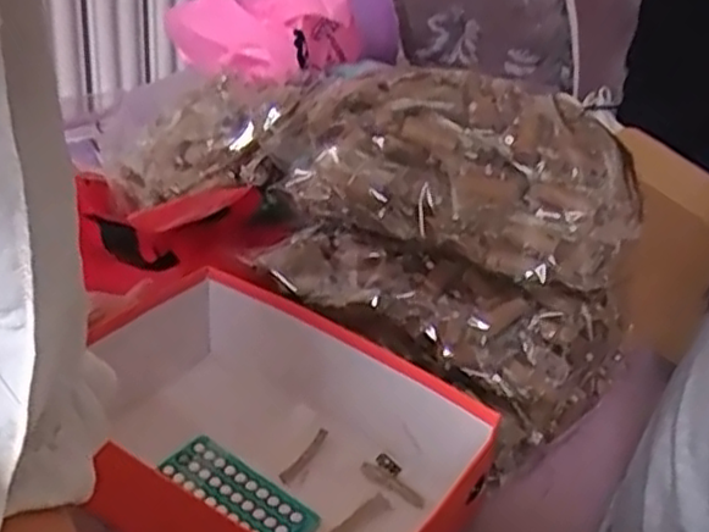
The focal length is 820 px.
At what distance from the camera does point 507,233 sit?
2.257ft

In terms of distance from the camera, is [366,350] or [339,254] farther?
[339,254]

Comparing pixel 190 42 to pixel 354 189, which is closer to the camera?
pixel 354 189

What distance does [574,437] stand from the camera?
75.9 centimetres

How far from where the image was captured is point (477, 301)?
2.344ft

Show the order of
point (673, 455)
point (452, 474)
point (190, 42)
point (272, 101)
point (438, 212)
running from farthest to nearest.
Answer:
point (190, 42) > point (272, 101) > point (438, 212) > point (452, 474) > point (673, 455)

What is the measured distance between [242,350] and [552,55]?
2.716 ft

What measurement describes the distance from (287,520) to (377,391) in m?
0.120

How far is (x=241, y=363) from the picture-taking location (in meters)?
0.719

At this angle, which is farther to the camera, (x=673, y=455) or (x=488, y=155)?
(x=488, y=155)

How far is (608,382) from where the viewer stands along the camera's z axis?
2.543ft

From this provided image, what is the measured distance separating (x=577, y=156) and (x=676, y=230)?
46.1 cm

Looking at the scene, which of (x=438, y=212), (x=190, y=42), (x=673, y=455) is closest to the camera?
(x=673, y=455)

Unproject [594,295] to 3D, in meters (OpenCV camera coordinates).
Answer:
(0.223, 0.028, 0.750)

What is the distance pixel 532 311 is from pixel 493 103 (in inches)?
8.03

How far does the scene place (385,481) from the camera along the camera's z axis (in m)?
0.649

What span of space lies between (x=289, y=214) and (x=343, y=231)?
0.116 m

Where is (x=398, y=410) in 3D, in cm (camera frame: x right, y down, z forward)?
(3.5, 11.4, 64.5)

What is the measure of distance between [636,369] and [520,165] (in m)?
0.258

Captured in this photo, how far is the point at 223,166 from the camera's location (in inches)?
33.34

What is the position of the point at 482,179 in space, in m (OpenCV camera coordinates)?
(0.110, -0.074, 0.700)

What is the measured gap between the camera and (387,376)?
0.646 m

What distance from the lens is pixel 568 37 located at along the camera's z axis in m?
1.306
